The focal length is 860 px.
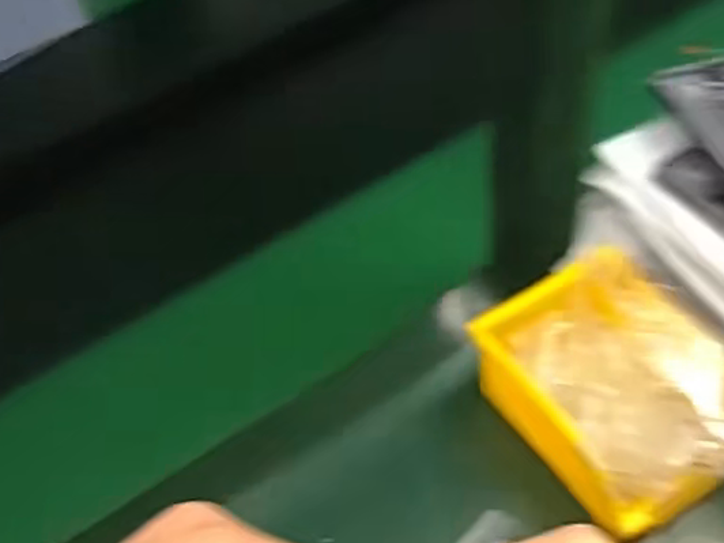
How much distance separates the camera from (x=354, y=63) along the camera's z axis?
92.3 cm

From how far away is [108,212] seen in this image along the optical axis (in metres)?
0.727

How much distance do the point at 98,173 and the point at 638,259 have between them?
439mm

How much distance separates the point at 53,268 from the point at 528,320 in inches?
15.04

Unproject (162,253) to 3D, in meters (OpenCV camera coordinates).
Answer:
(-0.177, -0.013, 0.774)

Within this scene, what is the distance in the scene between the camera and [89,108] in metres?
0.720

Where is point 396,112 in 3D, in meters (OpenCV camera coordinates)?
(0.039, -0.168, 0.950)

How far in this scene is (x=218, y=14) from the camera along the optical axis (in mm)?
827

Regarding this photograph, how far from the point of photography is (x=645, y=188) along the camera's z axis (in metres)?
0.505

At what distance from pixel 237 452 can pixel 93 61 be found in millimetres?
382

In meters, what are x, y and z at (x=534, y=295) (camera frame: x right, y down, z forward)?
(0.100, 0.016, 0.495)

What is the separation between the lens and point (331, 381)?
543 millimetres

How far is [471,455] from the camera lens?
0.522 m

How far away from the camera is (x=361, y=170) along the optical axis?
0.936 m

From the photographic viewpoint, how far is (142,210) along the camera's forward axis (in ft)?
2.489
